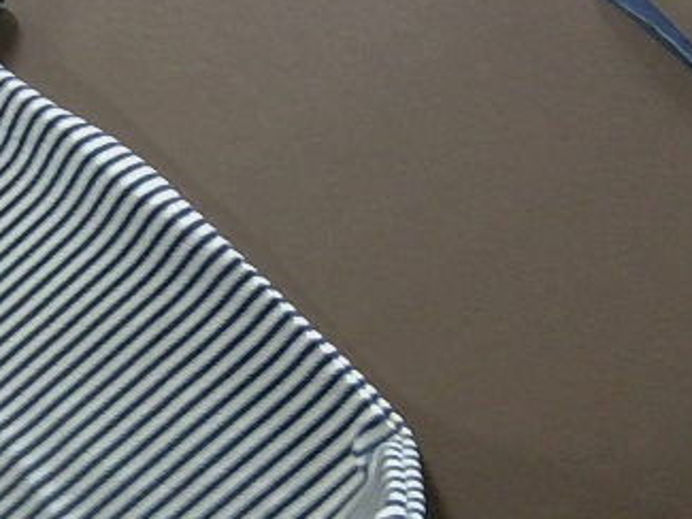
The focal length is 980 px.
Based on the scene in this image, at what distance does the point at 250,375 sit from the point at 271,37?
4.76 inches

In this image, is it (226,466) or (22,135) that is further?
(22,135)

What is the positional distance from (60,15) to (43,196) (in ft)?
0.244

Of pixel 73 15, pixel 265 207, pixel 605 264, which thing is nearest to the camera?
pixel 605 264

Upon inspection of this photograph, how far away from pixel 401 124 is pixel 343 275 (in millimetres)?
54

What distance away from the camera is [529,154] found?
325 mm

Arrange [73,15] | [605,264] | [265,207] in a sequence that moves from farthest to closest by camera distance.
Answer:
1. [73,15]
2. [265,207]
3. [605,264]

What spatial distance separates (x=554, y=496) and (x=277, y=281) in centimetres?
11.0

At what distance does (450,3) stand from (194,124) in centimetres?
9.7

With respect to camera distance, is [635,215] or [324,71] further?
[324,71]

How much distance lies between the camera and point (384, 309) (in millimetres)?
323

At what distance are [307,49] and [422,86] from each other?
0.043 metres

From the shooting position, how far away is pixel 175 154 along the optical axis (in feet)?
1.139

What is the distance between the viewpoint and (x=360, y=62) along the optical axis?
13.42 inches

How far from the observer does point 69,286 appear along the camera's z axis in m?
0.337

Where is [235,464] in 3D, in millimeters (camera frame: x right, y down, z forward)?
(-36, 66, 315)

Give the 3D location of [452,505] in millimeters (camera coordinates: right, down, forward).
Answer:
(32, 76, 308)

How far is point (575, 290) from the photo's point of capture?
0.314 m

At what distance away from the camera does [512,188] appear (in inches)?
12.74

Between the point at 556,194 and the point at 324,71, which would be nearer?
the point at 556,194

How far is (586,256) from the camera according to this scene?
1.035 ft

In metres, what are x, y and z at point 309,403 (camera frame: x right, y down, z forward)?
(-0.012, 0.046, 0.314)

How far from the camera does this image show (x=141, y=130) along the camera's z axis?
0.351m
